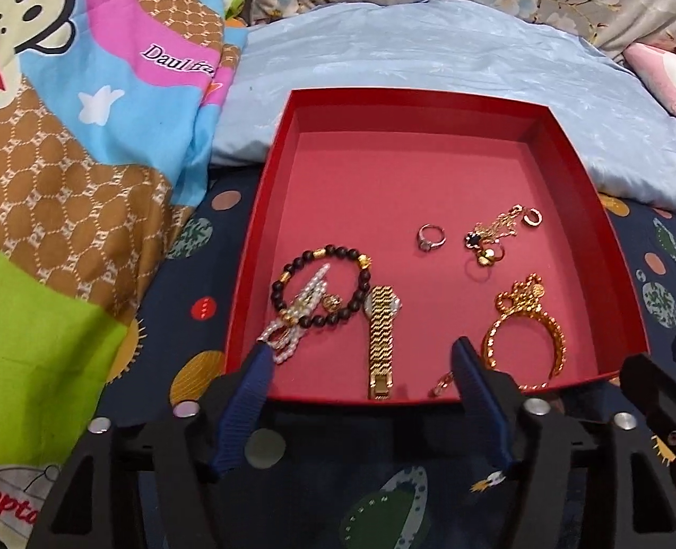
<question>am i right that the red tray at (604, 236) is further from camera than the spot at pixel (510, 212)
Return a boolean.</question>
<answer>false</answer>
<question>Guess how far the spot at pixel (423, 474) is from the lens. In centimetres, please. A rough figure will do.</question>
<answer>Its depth is about 15 centimetres.</answer>
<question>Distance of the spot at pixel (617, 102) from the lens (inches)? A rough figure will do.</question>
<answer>The spot at pixel (617, 102) sits about 16 inches away.</answer>
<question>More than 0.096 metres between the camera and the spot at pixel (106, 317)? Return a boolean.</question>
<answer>true</answer>
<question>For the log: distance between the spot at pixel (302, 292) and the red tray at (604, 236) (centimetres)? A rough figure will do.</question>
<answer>Somewhere around 21 centimetres.</answer>
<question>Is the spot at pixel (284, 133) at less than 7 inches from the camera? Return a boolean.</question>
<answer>false</answer>
